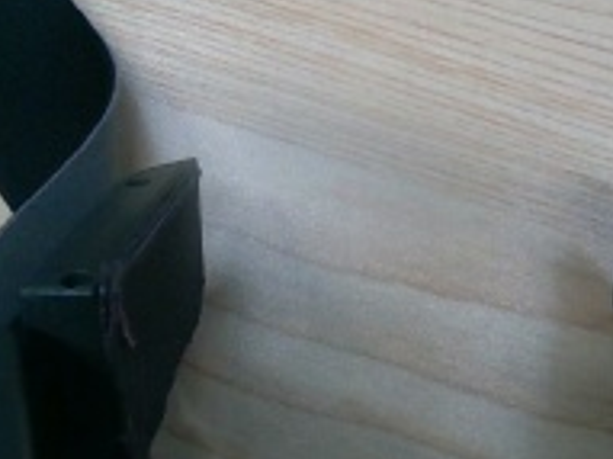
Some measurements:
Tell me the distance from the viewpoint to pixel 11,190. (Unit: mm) 119 mm
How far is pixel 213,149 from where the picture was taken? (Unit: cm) 12.2 cm
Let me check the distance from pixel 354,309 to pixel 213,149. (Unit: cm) 3.8 cm
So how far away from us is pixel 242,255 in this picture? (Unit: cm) 11.3 cm
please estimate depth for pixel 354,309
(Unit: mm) 108 mm
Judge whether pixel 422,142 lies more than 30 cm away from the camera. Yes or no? no
